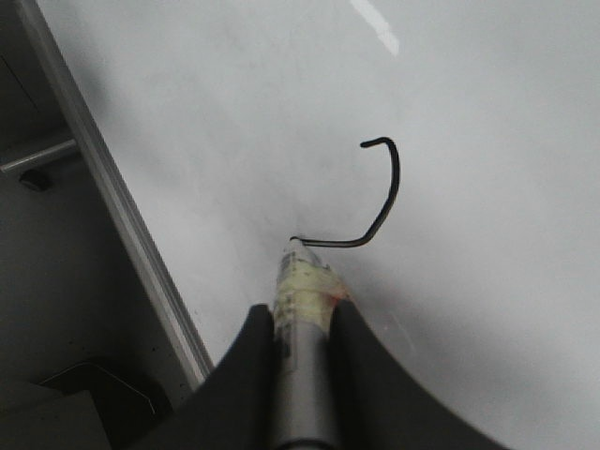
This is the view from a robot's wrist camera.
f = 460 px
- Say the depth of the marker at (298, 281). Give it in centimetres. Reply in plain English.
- Relative to the camera, the marker at (298, 281) sits at a depth of 12.0 centimeters.
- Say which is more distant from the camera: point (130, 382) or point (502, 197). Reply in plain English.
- Between point (130, 382) and point (502, 197), the more distant from the lens is point (130, 382).
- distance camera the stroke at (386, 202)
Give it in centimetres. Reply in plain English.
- From the lens, the stroke at (386, 202) is about 17.6 centimeters away.
